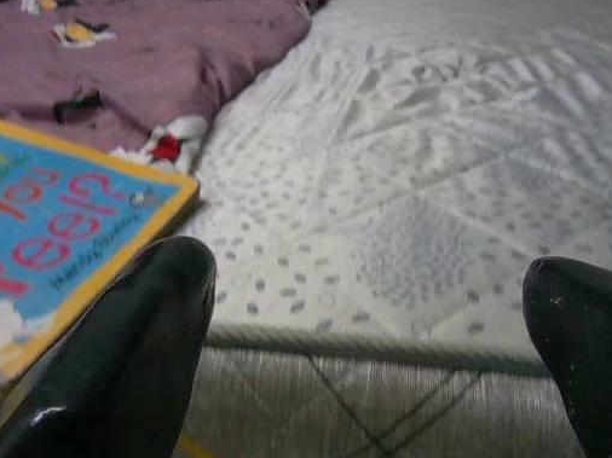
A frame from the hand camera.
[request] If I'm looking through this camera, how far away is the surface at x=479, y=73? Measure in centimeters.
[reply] 57.4 centimeters
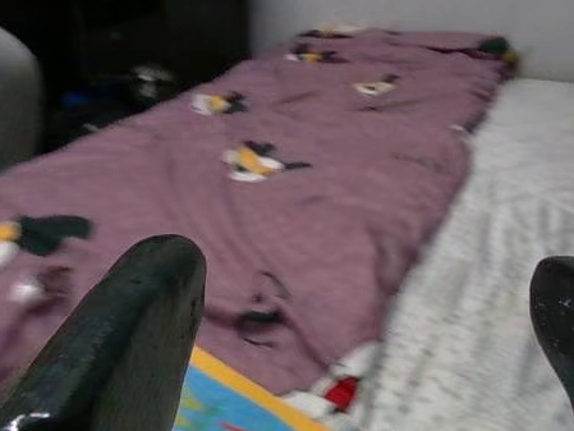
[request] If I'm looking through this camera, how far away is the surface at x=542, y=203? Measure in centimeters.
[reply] 65.5 centimeters
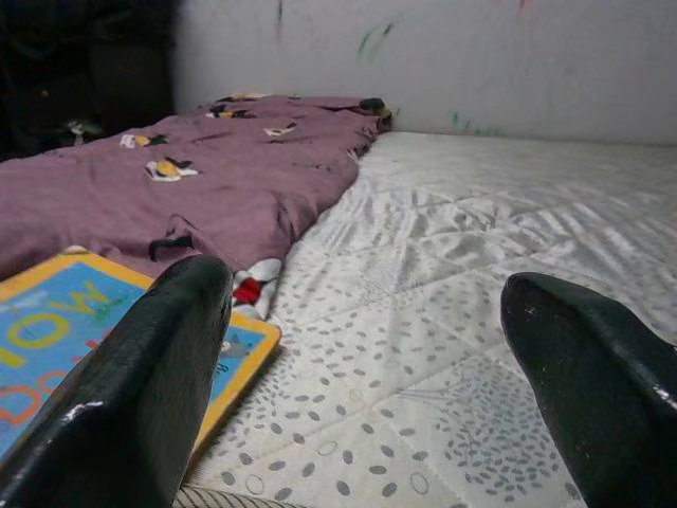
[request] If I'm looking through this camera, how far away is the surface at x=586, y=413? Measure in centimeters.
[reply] 7.1 centimeters
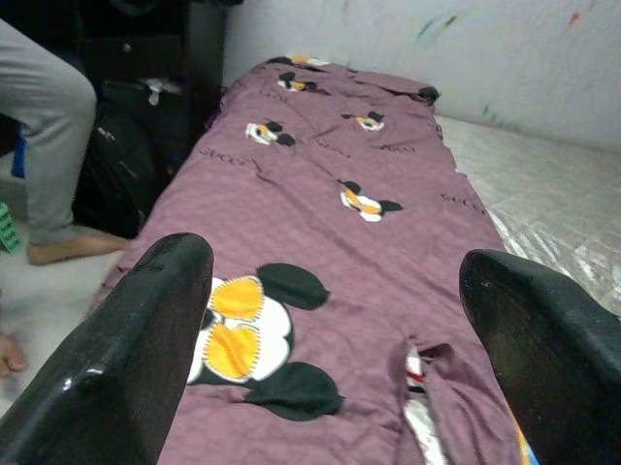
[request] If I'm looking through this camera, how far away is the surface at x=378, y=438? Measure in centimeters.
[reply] 35.5 centimeters
